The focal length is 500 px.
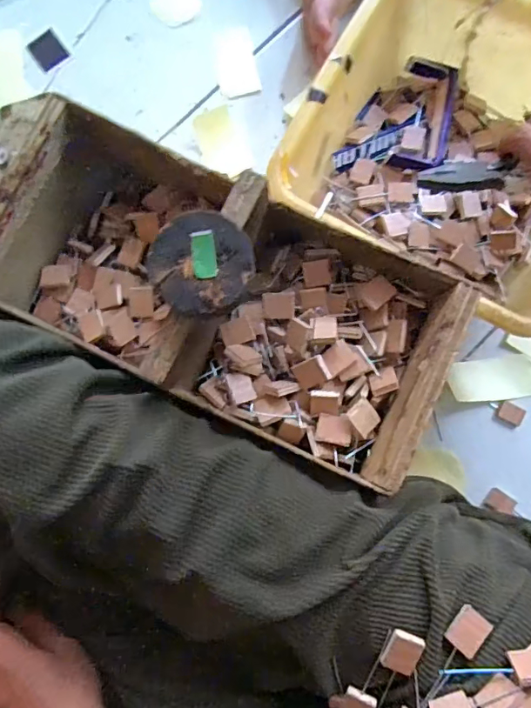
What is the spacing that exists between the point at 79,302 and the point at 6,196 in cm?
9.8

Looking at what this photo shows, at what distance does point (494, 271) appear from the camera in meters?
0.48

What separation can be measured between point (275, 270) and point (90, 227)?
0.18 m

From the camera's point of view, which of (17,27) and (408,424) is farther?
(17,27)

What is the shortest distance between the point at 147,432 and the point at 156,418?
0.01 metres

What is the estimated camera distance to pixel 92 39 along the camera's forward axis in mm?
561

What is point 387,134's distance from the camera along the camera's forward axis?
0.49 metres

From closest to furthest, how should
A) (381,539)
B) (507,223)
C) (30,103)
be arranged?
1. (381,539)
2. (30,103)
3. (507,223)

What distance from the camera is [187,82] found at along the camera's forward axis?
554mm

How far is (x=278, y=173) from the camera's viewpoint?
411 mm

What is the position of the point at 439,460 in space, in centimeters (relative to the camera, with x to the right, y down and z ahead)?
(17.3, 10.6, 49.7)

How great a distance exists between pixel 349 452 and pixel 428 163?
29.6 cm

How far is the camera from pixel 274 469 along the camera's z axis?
32.2 cm

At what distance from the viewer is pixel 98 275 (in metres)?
0.42

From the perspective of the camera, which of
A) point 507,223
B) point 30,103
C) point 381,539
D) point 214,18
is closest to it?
point 381,539

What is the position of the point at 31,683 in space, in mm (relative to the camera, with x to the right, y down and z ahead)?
(-156, 220, 332)

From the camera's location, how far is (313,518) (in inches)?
12.27

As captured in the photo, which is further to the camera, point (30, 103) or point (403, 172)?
point (403, 172)

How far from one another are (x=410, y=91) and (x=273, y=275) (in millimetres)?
267

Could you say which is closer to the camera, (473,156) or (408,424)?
(408,424)

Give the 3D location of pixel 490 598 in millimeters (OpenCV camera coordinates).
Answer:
(146, 159, 324)

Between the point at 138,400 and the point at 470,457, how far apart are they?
0.34 m

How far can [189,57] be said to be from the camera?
0.56 metres
